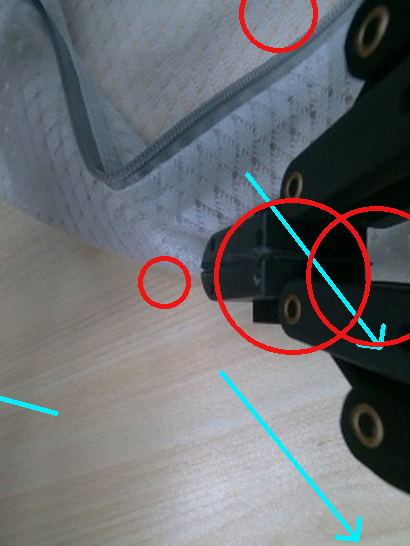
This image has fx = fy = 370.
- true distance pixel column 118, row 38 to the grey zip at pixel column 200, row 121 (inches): 3
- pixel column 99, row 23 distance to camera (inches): 5
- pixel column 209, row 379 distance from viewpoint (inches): 5
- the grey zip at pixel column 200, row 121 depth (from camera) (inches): 4
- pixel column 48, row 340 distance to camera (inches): 5
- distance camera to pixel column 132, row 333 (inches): 5
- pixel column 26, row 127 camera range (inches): 5
